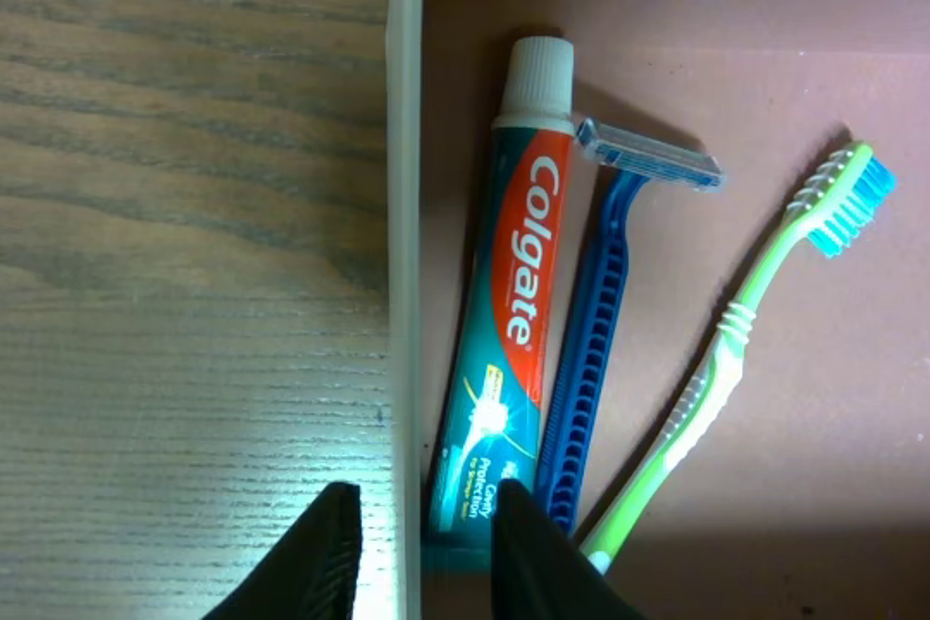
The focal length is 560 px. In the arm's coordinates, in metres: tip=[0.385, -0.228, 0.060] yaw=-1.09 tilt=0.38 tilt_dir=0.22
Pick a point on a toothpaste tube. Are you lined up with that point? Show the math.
Toothpaste tube: at (495, 398)
Spot straight below the gripper: (384, 404)
Gap right in the image: about 0.027 m
Gap up in the image: about 0.007 m
Image right, in the arm's axes = (cos(yaw), sin(yaw)) = (cos(-1.09), sin(-1.09)) = (0.462, -0.887)
Image up, in the arm's axes = (-sin(yaw), cos(yaw)) = (0.887, 0.462)
Move = gap right * image right + gap up * image up = 0.027 * (0.462, -0.887) + 0.007 * (0.887, 0.462) = (0.019, -0.021) m
Goal = tip + move = (0.385, -0.228) + (0.019, -0.021) = (0.404, -0.249) m
Length of the move = sqrt(0.019^2 + (-0.021)^2) = 0.028 m
Lined up (within 0.02 m)? 0.028 >= 0.02, so no
